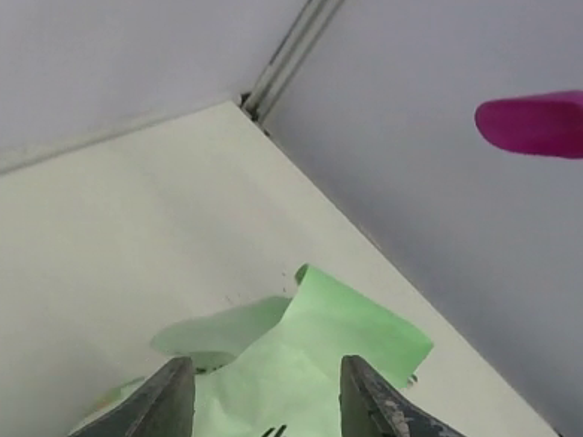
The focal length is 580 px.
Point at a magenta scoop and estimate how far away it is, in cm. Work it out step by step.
Pixel: (564, 124)
Edge pixels: (571, 91), (571, 157)
Apparent span = 157 - 91 = 66 px
True span ~ 5.7 cm
Distance = focal length * true span / apparent span = 580 * 5.7 / 66 = 50.1 cm
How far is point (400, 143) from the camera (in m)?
0.811
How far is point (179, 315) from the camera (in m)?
0.568
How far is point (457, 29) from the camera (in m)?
0.711
